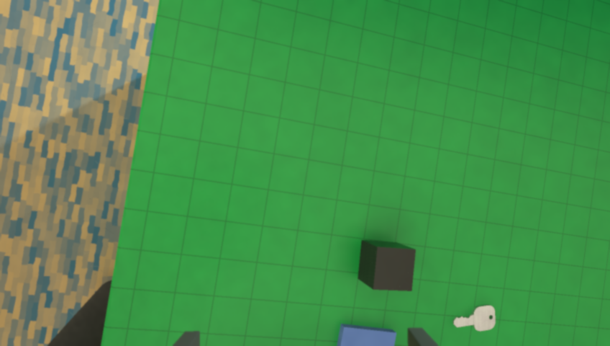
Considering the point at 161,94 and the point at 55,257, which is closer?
the point at 161,94

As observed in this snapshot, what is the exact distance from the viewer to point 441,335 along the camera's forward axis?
349mm

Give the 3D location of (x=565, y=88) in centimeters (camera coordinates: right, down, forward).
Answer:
(24.3, -7.9, 37.9)

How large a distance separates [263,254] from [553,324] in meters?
0.282

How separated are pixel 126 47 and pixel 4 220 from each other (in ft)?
1.572

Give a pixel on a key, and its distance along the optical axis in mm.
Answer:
[478,318], 354 mm

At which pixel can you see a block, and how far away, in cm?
(386, 265), 30.2 cm

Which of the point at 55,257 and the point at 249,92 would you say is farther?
the point at 55,257

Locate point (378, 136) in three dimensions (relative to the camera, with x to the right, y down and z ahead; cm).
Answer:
(6.0, -3.0, 33.4)

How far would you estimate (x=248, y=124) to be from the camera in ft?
1.012

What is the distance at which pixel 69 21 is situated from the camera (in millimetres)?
939

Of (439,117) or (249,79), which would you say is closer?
(249,79)

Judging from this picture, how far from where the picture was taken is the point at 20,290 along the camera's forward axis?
918 millimetres

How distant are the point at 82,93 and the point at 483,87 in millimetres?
905

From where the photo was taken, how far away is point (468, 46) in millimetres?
354

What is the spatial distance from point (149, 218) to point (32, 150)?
815 mm

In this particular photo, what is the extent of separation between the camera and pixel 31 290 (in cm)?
92.4

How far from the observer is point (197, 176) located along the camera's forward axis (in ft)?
0.984

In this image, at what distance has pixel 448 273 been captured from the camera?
35.0 centimetres
